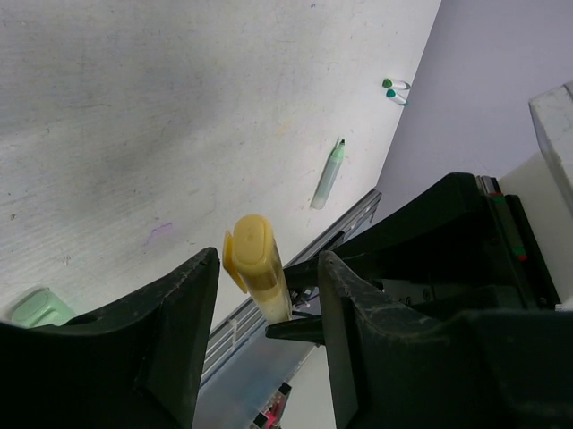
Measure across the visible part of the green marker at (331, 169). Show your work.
Actual span ≈ 10.2 cm
Opposite edges: (316, 208), (343, 140)
Apparent span = √((343 − 316)² + (208 − 140)²) = 73 px
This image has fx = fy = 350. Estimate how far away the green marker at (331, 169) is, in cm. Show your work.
Depth = focal length × actual span / apparent span = 350 × 10.2 / 73 = 48.9 cm
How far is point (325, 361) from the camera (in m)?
1.112
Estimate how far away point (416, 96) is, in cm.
69.5
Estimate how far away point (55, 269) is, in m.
0.204
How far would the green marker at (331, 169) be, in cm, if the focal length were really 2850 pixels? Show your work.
Depth = focal length × actual span / apparent span = 2850 × 10.2 / 73 = 398.2 cm
